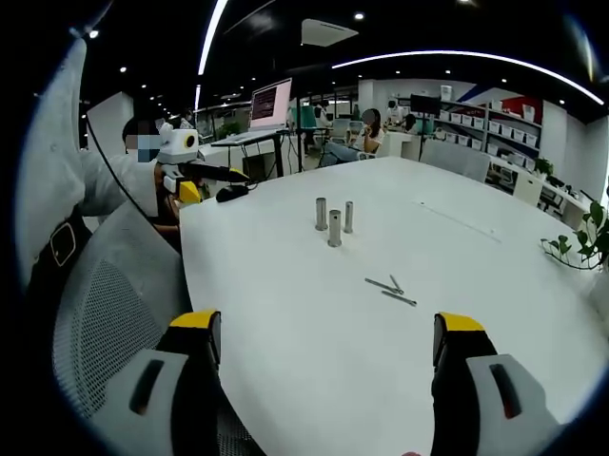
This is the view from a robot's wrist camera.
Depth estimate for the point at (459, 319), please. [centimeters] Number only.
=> 7.9
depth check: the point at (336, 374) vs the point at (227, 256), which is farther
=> point at (227, 256)
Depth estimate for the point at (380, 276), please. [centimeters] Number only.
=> 28.7
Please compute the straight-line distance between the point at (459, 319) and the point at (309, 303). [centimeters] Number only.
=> 19.8
